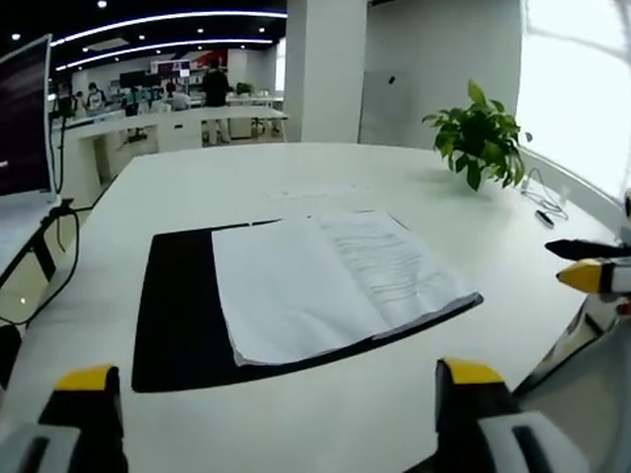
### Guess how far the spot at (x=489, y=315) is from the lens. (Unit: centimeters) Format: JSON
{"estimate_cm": 35.2}

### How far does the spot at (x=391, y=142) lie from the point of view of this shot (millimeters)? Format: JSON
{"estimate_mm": 3411}

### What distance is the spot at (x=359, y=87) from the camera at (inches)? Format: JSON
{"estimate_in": 110.9}

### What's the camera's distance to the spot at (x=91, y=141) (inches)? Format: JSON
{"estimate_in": 74.9}

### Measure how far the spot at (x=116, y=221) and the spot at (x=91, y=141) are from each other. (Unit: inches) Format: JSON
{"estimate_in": 94.4}

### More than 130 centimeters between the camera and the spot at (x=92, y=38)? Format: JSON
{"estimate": true}

